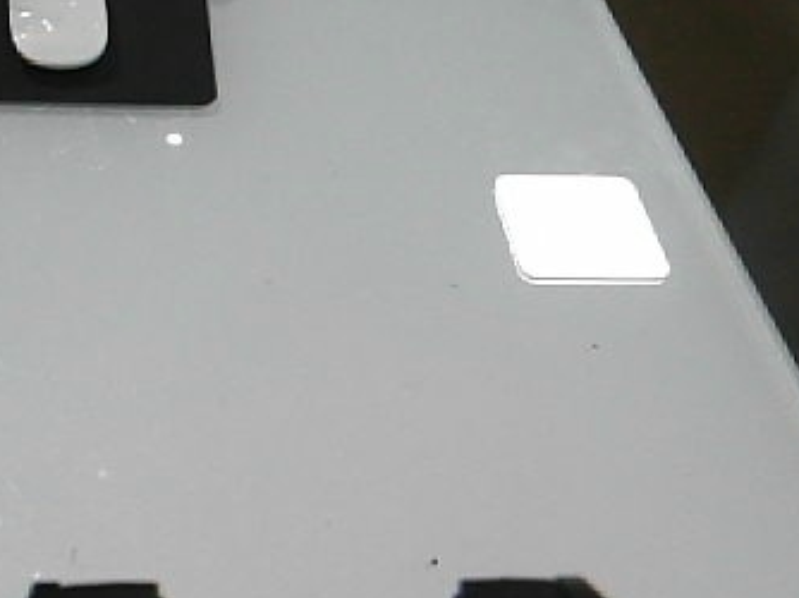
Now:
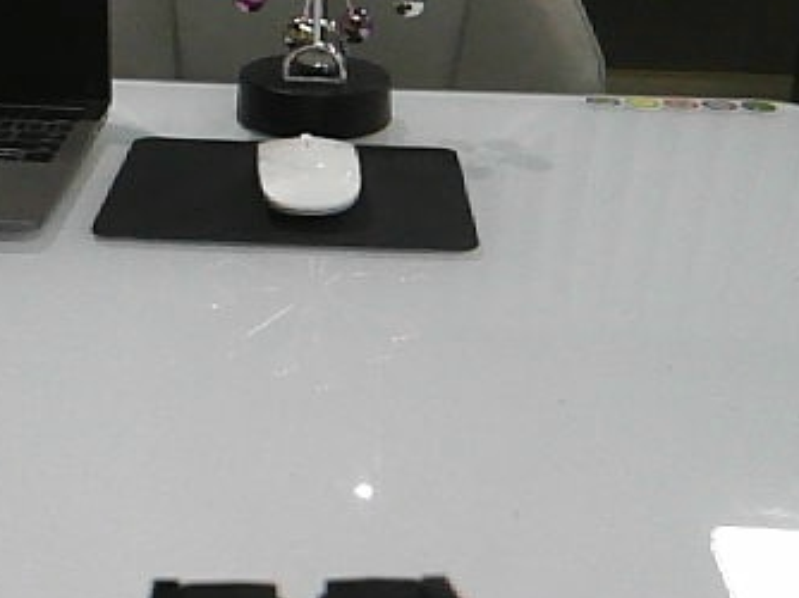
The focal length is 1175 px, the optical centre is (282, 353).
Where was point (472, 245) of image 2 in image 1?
[212, 97]
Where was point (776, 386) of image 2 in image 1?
[445, 247]
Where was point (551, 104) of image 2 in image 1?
out of view
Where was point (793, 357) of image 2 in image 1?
[464, 214]
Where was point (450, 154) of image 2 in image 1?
out of view
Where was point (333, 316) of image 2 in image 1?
[85, 189]
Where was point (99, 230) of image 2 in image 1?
out of view
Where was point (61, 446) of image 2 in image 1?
out of view
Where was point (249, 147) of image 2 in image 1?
out of view
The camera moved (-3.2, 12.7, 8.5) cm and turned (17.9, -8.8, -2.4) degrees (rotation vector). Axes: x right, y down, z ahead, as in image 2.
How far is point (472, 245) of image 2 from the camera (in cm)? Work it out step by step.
Same point in image 1: (212, 97)
Lens distortion: small
Corrected for the turn = (212, 97) rotated by (-17.9, 8.8, 2.4) degrees = (397, 470)
Disparity in y = 470 − 245 = 225 px
Pixels from centre = 470 − 353 = 117 px
Depth = (focal length × move down − pixels from centre × move ahead) / disparity = (1175 × 12.7 − 117 × 8.5) / 225 = (14922.5 − 994.5) / 225 = 13928 / 225 = 61.9 cm
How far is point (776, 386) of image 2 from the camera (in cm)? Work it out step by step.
Same point in image 1: (445, 247)
Lens distortion: small
Corrected for the turn = (445, 247) rotated by (-17.9, 8.8, 2.4) degrees = (638, 634)
Disparity in y = 634 − 386 = 248 px
Pixels from centre = 634 − 353 = 281 px
Depth = (focal length × move down − pixels from centre × move ahead) / disparity = (1175 × 12.7 − 281 × 8.5) / 248 = (14922.5 − 2388.5) / 248 = 12534 / 248 = 50.5 cm
